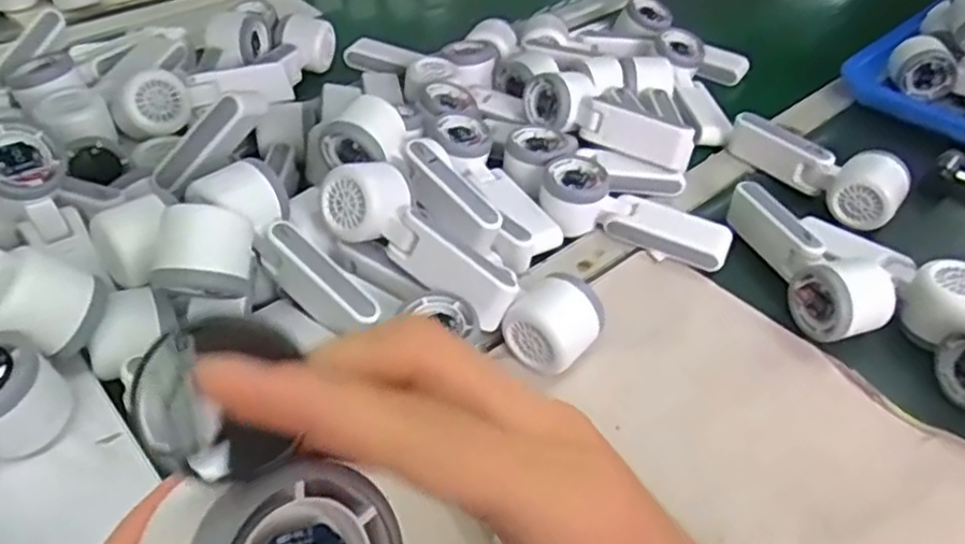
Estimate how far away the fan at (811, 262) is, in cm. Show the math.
Edge pixels: (726, 218), (896, 302)
Actual span ≈ 15.5 cm
Span in the image = √((896 − 726)² + (302 − 218)²) = 190 px
Focal length ≈ 740 px
Depth = focal length × actual span / span in the image = 740 × 15.5 / 190 = 60.4 cm
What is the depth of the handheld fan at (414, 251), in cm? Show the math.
Edge pixels: (326, 175), (515, 296)
Actual span ≈ 16.6 cm
Span in the image = √((515 − 326)² + (296 − 175)²) = 224 px
Depth = focal length × actual span / span in the image = 740 × 16.6 / 224 = 54.8 cm
